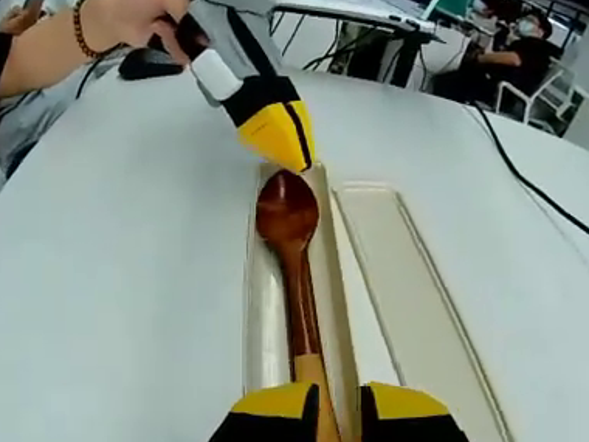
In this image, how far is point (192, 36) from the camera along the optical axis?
0.178m

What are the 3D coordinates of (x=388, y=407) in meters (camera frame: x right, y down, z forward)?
(0.026, 0.055, 0.082)

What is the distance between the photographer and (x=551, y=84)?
2272 millimetres

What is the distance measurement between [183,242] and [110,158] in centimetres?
13.1

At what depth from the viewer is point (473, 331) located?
188 mm

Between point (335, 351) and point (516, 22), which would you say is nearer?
point (335, 351)

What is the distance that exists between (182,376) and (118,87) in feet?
1.263

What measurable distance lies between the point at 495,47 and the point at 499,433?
2.230 m

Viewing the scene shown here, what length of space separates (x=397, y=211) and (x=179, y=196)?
177 millimetres

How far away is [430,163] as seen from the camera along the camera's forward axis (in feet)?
1.083

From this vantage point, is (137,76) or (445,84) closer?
(137,76)

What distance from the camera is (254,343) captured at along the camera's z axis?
16.8 centimetres

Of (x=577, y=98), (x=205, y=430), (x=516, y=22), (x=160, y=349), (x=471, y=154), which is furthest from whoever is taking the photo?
(x=577, y=98)

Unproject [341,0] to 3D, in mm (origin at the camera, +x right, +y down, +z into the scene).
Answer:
(58, -334, 410)

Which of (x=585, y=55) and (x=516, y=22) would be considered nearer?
(x=516, y=22)

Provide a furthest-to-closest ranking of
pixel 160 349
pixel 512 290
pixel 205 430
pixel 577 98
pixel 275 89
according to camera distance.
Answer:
1. pixel 577 98
2. pixel 512 290
3. pixel 275 89
4. pixel 160 349
5. pixel 205 430

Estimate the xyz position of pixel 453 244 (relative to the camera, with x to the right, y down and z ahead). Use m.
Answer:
(0.130, 0.019, 0.246)

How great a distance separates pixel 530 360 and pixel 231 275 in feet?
0.711

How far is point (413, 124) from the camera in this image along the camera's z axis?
39.5cm

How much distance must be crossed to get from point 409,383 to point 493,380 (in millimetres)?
62

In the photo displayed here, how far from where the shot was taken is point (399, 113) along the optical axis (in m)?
0.411

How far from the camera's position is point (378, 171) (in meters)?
0.301

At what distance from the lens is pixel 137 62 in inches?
14.85
